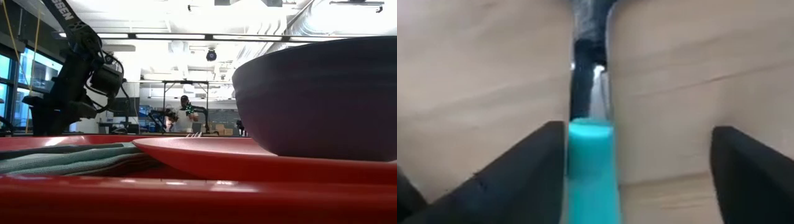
When point column 781, row 198 and point column 744, row 99 are compared by camera distance, the farther is point column 744, row 99.
In this photo, of point column 668, row 206 and point column 631, row 40, the more distant one is point column 668, row 206.
The camera sees point column 529, row 66 at a depth of 130 mm.
